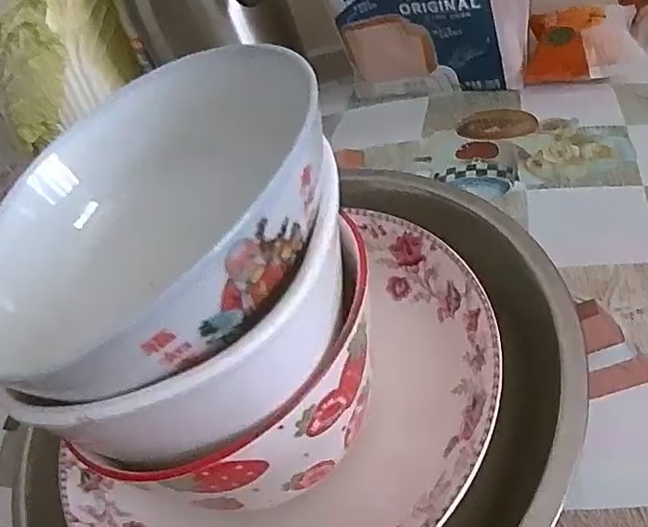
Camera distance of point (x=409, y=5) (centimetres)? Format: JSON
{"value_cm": 36.3}
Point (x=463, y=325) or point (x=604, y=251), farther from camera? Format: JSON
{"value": "point (x=604, y=251)"}
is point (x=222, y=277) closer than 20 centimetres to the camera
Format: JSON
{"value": true}
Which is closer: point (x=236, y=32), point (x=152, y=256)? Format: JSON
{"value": "point (x=152, y=256)"}
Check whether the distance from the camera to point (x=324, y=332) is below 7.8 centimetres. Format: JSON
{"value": false}
